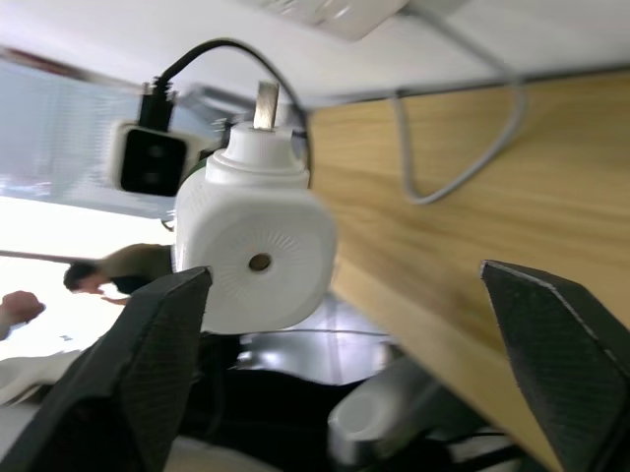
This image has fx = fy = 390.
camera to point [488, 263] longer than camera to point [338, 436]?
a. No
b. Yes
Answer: a
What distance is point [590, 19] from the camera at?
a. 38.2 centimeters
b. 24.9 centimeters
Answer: b
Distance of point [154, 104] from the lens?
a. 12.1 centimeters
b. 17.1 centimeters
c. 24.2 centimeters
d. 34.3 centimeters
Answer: c
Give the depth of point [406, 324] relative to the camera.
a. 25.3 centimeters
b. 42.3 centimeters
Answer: b
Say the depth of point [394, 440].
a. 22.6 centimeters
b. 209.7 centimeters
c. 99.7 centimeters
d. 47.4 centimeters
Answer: d
